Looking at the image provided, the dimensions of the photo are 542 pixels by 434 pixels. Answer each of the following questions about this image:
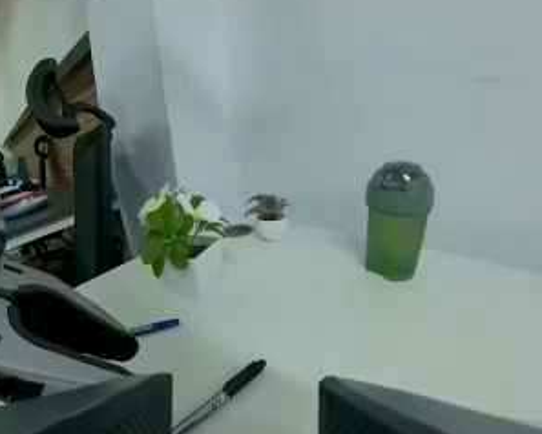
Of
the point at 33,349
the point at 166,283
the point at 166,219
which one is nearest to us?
the point at 33,349

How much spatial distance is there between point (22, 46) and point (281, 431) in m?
2.569

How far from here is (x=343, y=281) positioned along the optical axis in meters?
0.368

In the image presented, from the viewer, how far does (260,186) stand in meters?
0.728

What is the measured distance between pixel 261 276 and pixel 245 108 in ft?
1.514

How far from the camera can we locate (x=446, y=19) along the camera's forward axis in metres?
0.377

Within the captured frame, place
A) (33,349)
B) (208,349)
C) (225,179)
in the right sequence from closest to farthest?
1. (33,349)
2. (208,349)
3. (225,179)

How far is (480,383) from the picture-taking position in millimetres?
190

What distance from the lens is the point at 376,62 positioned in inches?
18.58

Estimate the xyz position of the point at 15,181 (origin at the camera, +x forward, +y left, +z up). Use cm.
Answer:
(253.1, 301.9, 49.7)

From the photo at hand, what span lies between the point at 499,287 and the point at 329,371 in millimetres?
281

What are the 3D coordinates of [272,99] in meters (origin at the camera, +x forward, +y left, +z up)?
(0.625, -0.006, 0.274)

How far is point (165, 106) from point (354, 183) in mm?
443

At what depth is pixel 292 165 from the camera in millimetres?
649

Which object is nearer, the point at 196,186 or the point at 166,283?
the point at 166,283

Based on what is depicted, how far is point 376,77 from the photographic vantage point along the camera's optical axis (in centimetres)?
48.1

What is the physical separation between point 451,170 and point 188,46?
1.998 feet

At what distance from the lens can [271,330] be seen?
28.4 cm

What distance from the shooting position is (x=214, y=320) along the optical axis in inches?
11.92

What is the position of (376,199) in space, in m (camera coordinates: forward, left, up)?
(0.337, -0.132, 0.023)

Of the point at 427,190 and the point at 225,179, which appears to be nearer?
the point at 427,190

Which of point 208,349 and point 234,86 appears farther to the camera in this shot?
point 234,86

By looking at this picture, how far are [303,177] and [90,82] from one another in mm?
1268
